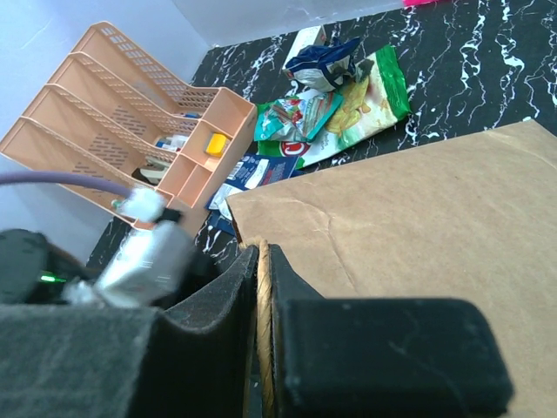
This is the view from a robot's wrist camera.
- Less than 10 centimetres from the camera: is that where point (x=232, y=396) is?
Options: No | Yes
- Yes
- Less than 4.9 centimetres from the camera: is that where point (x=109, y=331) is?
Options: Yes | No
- Yes
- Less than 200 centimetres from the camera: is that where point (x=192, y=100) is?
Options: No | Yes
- Yes
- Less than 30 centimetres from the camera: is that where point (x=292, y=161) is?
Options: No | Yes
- No
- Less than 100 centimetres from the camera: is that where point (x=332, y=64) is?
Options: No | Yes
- Yes
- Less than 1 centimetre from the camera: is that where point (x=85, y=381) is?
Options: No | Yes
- No
